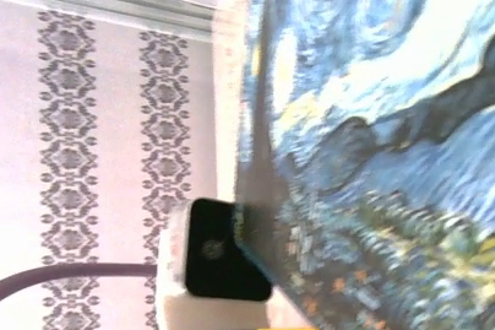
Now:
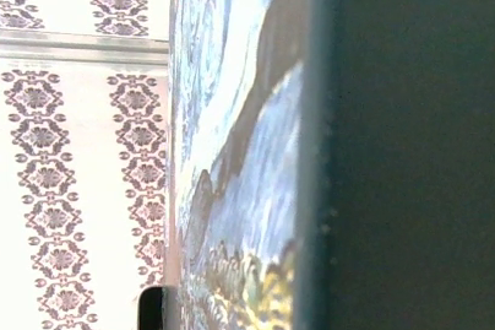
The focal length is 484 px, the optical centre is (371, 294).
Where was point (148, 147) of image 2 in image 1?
[171, 105]
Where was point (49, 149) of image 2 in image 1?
[75, 91]
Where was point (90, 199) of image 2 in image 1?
[107, 145]
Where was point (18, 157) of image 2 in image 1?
[43, 95]
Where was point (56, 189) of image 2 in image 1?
[76, 131]
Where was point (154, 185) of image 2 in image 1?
[171, 143]
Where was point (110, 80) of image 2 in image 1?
[143, 35]
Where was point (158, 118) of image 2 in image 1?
[184, 79]
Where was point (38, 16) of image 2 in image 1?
out of view
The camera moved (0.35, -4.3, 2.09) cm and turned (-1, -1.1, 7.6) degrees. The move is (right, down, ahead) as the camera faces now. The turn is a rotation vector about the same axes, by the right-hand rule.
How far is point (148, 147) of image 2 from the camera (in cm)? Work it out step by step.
Same point in image 1: (171, 105)
Lens distortion: small
With the camera's turn undone = (171, 105) rotated by (1, 1.1, -7.6) degrees = (157, 124)
Parallax in y = 124 - 147 = -23 px
Pixels from centre = 124 - 294 = -170 px
Depth = (focal length * move down - pixels from centre * move ahead) / parallax = (484 * (-4.3) - (-170) * 2.09) / (-23) = (-2081.2 - (-355.3)) / (-23) = -1725.9 / (-23) = 75.0 cm
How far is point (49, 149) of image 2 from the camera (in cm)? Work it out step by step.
Same point in image 1: (75, 91)
Lens distortion: small
With the camera's turn undone = (75, 91) rotated by (1, 1.1, -7.6) degrees = (61, 124)
Parallax in y = 124 - 149 = -25 px
Pixels from centre = 124 - 294 = -170 px
Depth = (focal length * move down - pixels from centre * move ahead) / parallax = (484 * (-4.3) - (-170) * 2.09) / (-25) = (-2081.2 - (-355.3)) / (-25) = -1725.9 / (-25) = 69.0 cm
